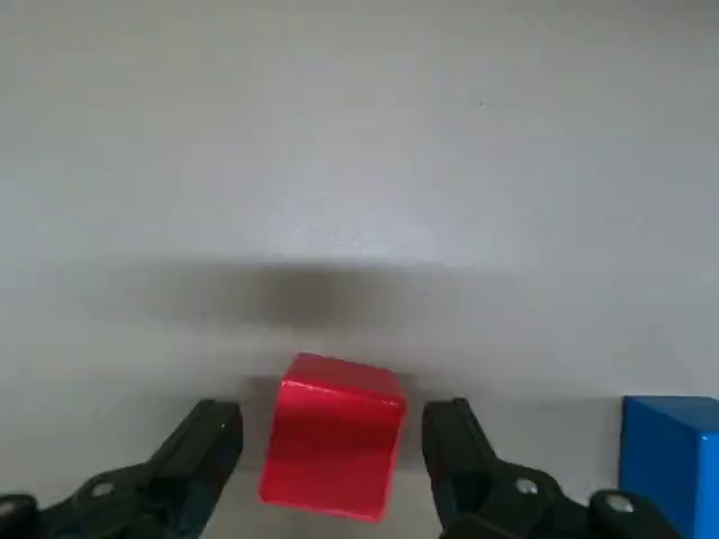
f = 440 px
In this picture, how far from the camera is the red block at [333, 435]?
about 164 mm
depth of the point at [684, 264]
about 220 mm
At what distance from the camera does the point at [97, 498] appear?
about 88 mm
